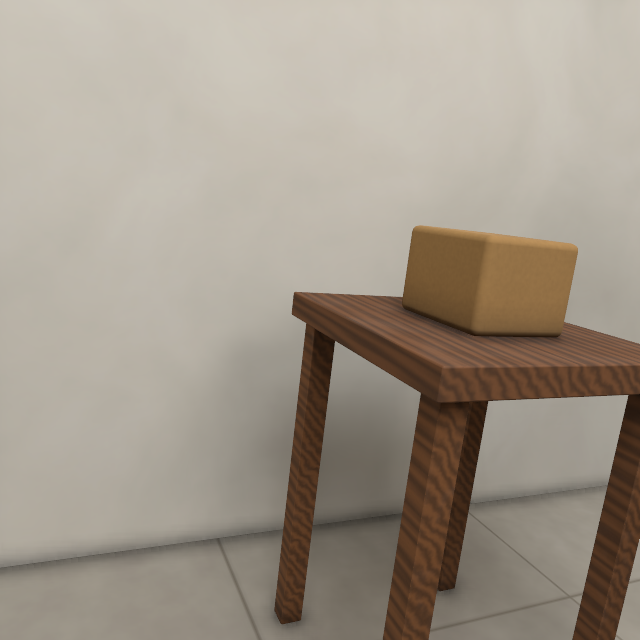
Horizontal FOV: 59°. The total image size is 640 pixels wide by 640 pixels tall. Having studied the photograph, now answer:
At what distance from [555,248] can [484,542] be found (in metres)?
0.66

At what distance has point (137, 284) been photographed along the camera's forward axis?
2.633 feet

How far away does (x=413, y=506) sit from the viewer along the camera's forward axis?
0.49m

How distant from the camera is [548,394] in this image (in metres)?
0.48

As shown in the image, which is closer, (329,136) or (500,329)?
(500,329)

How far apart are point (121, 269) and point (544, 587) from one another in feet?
2.70

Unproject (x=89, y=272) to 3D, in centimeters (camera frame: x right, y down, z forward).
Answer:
(-31.4, -6.5, 77.4)

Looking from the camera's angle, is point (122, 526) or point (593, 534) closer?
point (122, 526)

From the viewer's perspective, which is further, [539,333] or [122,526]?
[122,526]

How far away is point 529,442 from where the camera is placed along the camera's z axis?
3.902ft

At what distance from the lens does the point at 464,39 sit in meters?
0.92

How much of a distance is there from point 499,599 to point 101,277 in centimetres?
76.2

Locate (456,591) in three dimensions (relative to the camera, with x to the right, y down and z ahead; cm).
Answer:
(21.2, 42.1, 88.1)

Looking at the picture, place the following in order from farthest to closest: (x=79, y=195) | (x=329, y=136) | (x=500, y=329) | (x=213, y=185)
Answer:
(x=329, y=136)
(x=213, y=185)
(x=79, y=195)
(x=500, y=329)

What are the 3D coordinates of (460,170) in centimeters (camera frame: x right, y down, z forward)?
(24.1, -25.6, 97.3)

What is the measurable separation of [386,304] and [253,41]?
41.9cm

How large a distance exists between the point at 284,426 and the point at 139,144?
1.603 ft

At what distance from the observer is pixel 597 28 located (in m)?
1.02

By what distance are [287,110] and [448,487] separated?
1.939 feet

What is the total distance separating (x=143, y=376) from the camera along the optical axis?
83.5 centimetres

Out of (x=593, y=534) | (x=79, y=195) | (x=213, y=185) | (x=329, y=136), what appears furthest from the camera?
(x=593, y=534)

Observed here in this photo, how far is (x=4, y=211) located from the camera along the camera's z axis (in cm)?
71.8

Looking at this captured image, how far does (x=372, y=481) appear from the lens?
1047 mm
